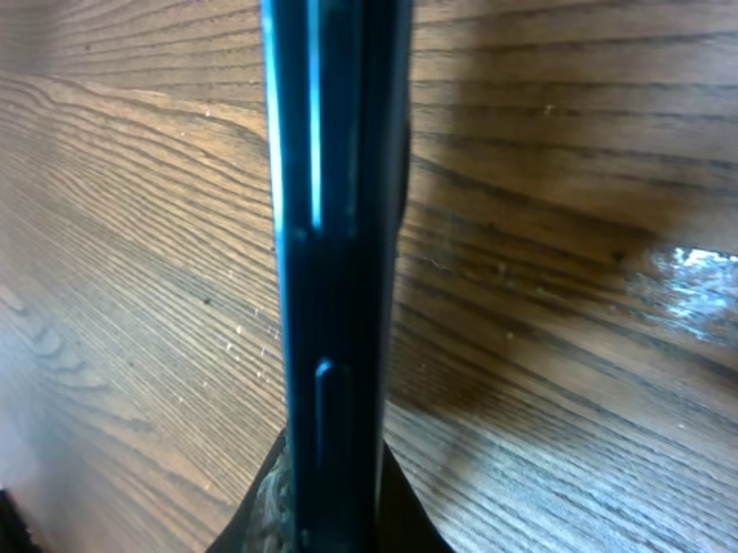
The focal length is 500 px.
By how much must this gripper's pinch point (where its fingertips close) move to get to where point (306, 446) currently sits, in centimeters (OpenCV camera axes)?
(-0.4, -1.4, -3.4)

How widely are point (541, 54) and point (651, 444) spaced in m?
0.09

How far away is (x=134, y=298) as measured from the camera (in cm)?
24.8

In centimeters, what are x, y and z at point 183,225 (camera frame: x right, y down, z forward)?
(-8.1, -2.2, 21.4)

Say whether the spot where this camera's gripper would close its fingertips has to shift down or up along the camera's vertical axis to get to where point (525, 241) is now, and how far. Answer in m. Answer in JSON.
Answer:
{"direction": "up", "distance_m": 0.043}

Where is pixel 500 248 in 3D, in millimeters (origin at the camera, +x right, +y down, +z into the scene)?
(33, -7, 128)

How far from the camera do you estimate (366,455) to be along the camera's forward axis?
62 millimetres

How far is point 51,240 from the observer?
0.31m

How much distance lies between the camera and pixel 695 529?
0.11 metres

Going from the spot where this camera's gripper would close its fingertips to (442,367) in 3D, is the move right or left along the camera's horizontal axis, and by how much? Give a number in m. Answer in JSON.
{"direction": "right", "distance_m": 0.025}

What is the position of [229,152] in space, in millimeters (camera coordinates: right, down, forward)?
(-54, -48, 190)

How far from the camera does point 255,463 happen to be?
0.20 metres

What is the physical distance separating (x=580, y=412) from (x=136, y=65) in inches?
9.11

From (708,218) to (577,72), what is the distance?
0.04 m

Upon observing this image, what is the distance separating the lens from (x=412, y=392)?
0.15 metres

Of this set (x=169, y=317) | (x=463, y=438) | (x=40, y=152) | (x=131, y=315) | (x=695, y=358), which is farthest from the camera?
(x=40, y=152)

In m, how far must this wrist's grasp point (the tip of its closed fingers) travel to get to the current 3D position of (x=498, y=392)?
0.05

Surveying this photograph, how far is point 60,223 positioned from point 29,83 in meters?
0.10

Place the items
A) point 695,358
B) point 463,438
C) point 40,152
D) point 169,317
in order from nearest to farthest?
point 695,358
point 463,438
point 169,317
point 40,152

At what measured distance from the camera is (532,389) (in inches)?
4.97

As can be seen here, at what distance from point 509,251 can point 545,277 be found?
1.1cm

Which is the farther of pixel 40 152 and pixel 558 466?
pixel 40 152

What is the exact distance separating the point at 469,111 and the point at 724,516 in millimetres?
106

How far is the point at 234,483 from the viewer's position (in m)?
0.21

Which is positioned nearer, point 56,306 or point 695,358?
point 695,358

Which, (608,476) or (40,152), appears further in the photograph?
(40,152)

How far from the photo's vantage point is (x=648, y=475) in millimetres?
112
